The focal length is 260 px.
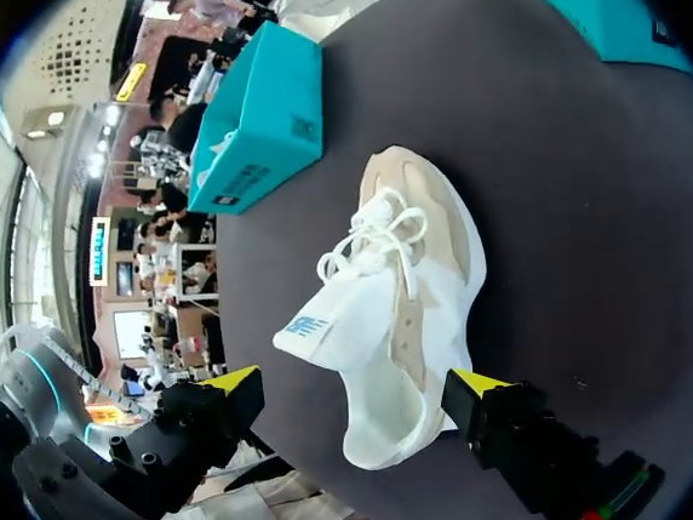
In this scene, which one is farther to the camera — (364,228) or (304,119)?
(304,119)

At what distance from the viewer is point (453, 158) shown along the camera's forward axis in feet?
0.745

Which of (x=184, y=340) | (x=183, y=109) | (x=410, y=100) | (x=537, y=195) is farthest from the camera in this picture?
(x=184, y=340)

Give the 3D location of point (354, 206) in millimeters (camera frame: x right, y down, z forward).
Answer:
(10, -69, 324)

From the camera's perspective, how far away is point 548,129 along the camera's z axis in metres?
0.153

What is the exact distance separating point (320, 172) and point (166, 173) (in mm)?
5106

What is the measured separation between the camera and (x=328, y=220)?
360mm

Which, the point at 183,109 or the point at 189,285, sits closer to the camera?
the point at 183,109

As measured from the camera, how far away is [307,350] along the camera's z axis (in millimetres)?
124

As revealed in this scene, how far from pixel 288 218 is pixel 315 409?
33.7 cm

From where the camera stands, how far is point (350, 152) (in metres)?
0.332

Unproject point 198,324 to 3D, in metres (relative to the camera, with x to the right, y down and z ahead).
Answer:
(-1.549, 0.637, 2.271)

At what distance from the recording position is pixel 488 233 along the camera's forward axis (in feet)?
0.669

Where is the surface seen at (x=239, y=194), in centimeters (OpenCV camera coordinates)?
(-22.1, -13.8, 48.4)

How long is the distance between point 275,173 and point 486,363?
41.5cm

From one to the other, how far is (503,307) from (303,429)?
43.5 centimetres

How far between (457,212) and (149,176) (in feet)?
18.619

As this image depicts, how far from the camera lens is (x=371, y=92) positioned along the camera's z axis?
0.306 m

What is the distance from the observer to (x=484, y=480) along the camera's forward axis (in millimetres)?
171

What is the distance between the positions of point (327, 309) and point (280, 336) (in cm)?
3.2

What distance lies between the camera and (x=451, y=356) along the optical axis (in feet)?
0.551

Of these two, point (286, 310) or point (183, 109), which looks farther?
point (183, 109)

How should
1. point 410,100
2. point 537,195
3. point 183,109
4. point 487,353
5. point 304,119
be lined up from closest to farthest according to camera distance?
point 537,195 < point 487,353 < point 410,100 < point 304,119 < point 183,109
